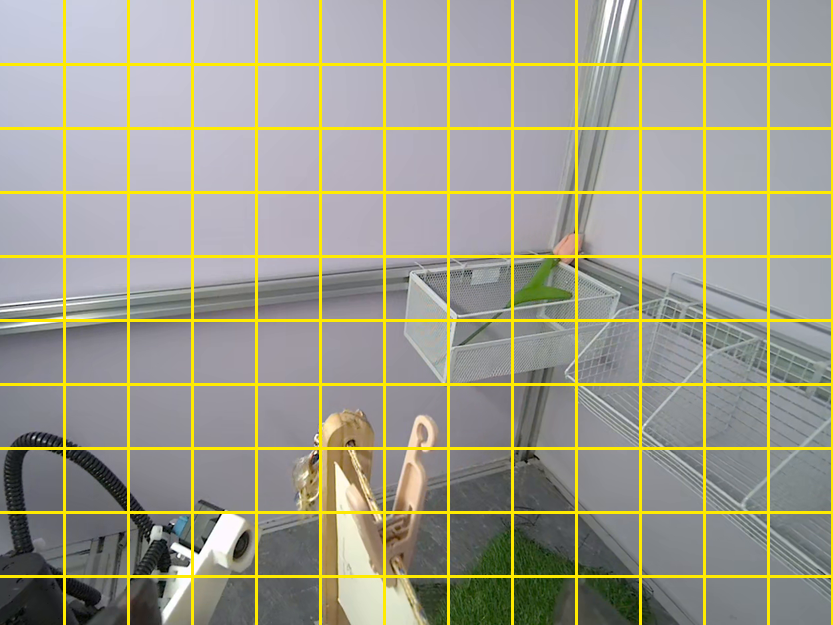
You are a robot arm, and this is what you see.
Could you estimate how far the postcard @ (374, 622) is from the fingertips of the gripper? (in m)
Roughly 0.198 metres.
